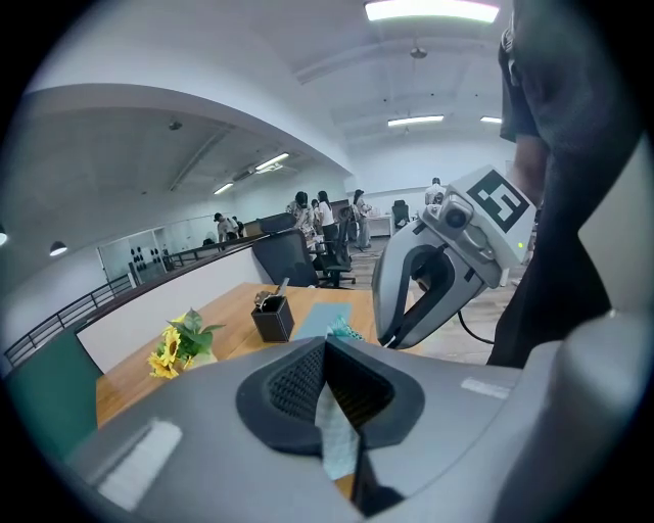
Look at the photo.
In terms of distance to the camera, between the spot at pixel (x=407, y=176) and the spot at pixel (x=347, y=209) the larger belongs to the spot at pixel (x=407, y=176).
The camera is separated from the spot at pixel (x=393, y=358) by 0.07m.
The spot at pixel (x=271, y=206) is at a depth of 5.08m.
Of the two, the spot at pixel (x=190, y=275) and the spot at pixel (x=272, y=184), the one nearest the camera is the spot at pixel (x=190, y=275).
The range from the camera to the spot at pixel (x=320, y=188) is 4.71m.
